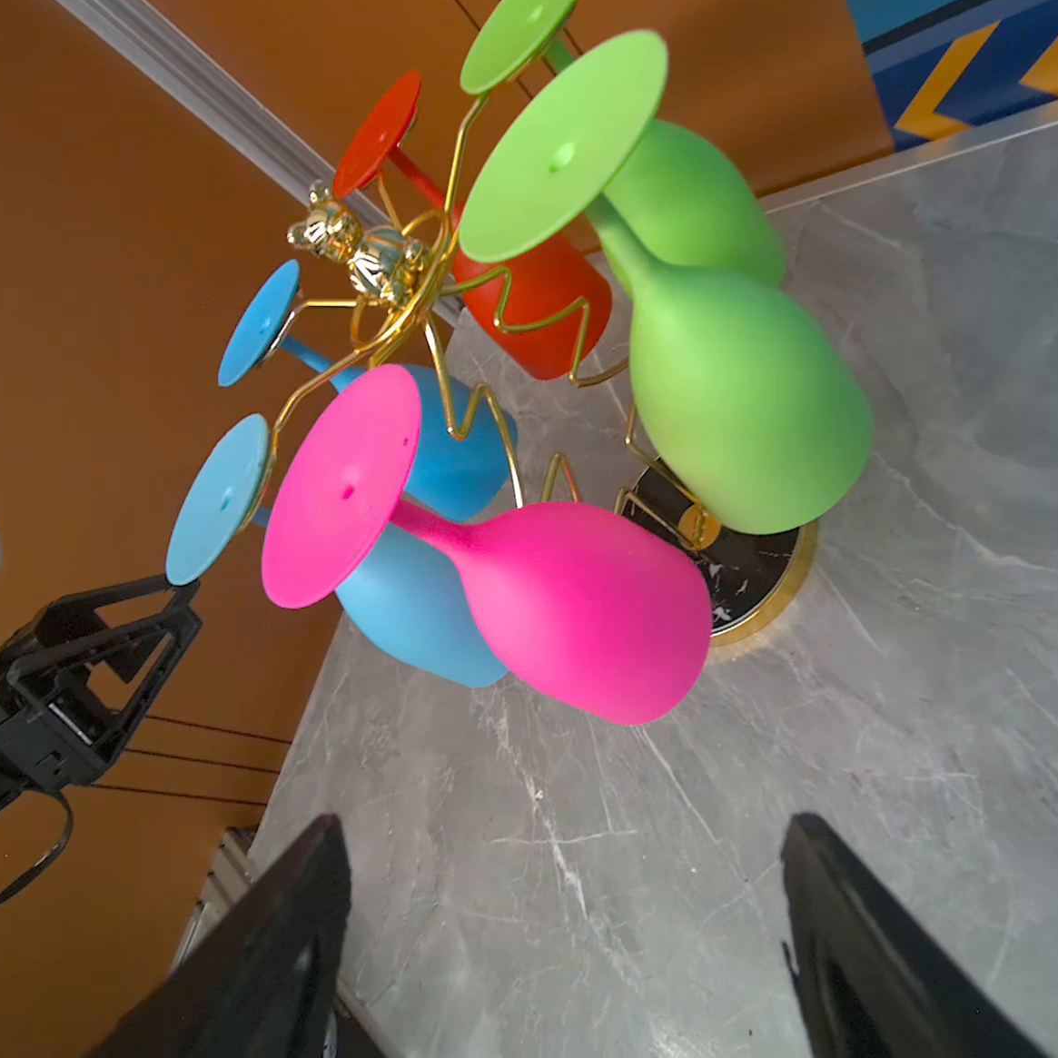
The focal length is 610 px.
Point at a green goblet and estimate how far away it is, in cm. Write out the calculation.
Location: (751, 401)
Endpoints: (536, 97), (782, 531)
Span in pixels = √((782 - 536)² + (531 - 97)²) = 499 px
Physical span ≈ 18.0 cm
Distance from the camera = focal length · physical span / span in pixels = 610 · 18.0 / 499 = 22.0 cm
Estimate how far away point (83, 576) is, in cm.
63.8
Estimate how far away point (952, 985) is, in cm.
6.2
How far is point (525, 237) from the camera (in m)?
0.16
